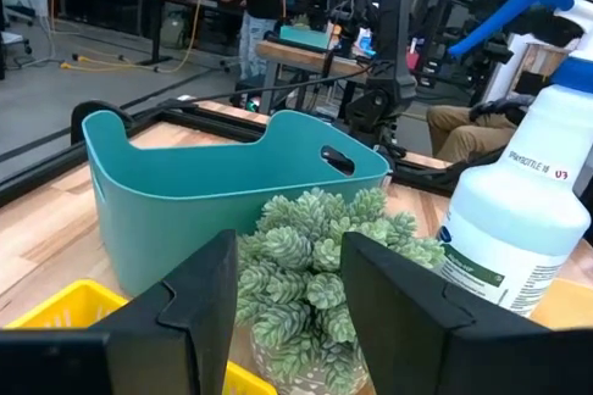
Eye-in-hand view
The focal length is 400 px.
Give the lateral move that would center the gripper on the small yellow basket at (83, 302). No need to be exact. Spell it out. thirteen centimetres left
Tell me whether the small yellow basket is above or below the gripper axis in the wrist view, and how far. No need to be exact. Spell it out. twelve centimetres down
